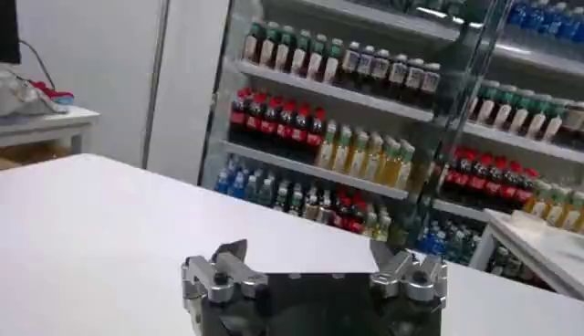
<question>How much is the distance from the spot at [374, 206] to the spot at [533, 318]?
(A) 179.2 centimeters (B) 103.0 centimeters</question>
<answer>B</answer>
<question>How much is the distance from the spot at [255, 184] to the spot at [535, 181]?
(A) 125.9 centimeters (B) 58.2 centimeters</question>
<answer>A</answer>
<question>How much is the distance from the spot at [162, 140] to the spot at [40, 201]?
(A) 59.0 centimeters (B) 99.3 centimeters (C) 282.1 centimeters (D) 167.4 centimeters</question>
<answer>D</answer>
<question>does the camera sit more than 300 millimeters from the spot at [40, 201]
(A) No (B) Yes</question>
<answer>B</answer>
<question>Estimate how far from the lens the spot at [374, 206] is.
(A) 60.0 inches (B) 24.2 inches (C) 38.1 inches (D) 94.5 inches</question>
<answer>A</answer>
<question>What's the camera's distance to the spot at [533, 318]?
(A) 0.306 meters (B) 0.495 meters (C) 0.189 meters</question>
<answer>B</answer>
